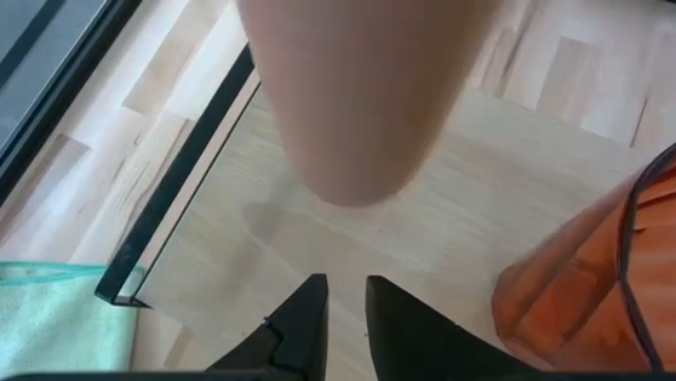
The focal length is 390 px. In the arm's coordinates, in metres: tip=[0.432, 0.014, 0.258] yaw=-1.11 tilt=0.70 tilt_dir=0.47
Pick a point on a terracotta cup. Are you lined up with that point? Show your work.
Terracotta cup: at (365, 61)
Spot straight below the gripper: (333, 326)
Gap right in the image ~ 0.006 m
Gap up in the image ~ 0.059 m
Image right, in the arm's axes = (cos(yaw), sin(yaw)) = (cos(-1.11), sin(-1.11)) = (0.445, -0.896)
Image up, in the arm's axes = (-sin(yaw), cos(yaw)) = (0.896, 0.445)
Move = gap right * image right + gap up * image up = 0.006 * (0.445, -0.896) + 0.059 * (0.896, 0.445) = (0.056, 0.021) m
Target = tip + move = (0.432, 0.014) + (0.056, 0.021) = (0.488, 0.035) m
Length of the move = sqrt(0.056**2 + 0.021**2) = 0.060 m
Lined up (within 0.02 m)? 0.060 >= 0.02, so no
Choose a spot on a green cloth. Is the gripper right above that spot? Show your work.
Green cloth: at (23, 322)
Spot straight below the gripper: (333, 326)
Gap right in the image ~ -0.279 m
Gap up in the image ~ 0.019 m
Image right, in the arm's axes = (cos(yaw), sin(yaw)) = (cos(-1.11), sin(-1.11)) = (0.445, -0.896)
Image up, in the arm's axes = (-sin(yaw), cos(yaw)) = (0.896, 0.445)
Move = gap right * image right + gap up * image up = -0.279 * (0.445, -0.896) + 0.019 * (0.896, 0.445) = (-0.107, 0.258) m
Target = tip + move = (0.432, 0.014) + (-0.107, 0.258) = (0.325, 0.272) m
Length of the move = sqrt((-0.107)**2 + 0.258**2) = 0.279 m
Lined up (within 0.02 m)? 0.279 >= 0.02, so no
